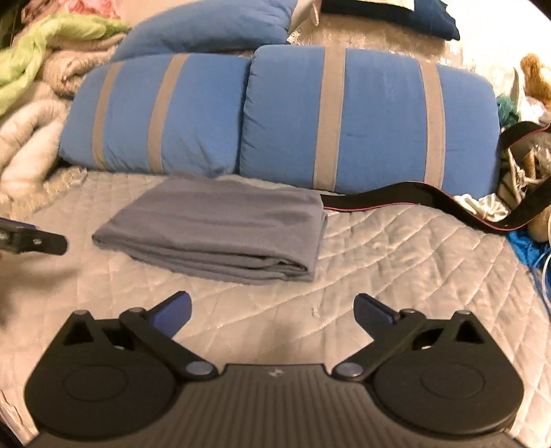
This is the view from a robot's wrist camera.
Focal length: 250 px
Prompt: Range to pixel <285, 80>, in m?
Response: Somewhere near 0.455m.

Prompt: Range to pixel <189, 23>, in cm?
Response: About 51.9cm.

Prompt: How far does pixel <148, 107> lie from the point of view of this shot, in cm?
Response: I'd estimate 51.0cm.

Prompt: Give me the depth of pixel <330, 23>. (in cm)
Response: About 47.3cm.

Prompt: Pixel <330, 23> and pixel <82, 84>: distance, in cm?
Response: About 74.9cm apart.

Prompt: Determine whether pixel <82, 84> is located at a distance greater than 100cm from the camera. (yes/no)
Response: No.

